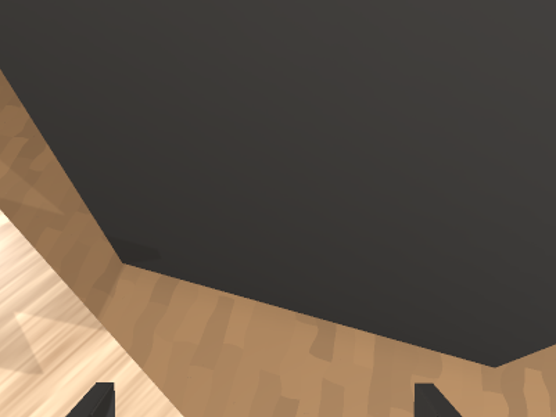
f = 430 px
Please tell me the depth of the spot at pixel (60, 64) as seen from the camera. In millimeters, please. 509
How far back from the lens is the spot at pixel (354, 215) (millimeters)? 627
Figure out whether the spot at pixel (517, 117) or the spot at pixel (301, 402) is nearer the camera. spot at pixel (517, 117)
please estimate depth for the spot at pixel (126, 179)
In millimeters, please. 713
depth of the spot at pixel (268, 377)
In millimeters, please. 986
